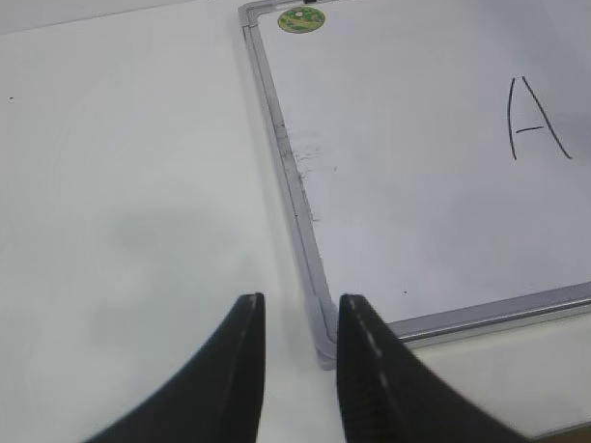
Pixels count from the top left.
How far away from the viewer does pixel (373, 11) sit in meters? It's about 0.544 meters away.
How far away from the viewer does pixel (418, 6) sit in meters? It's about 0.543 meters away.
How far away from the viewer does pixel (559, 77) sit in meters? It's about 0.451 meters away.
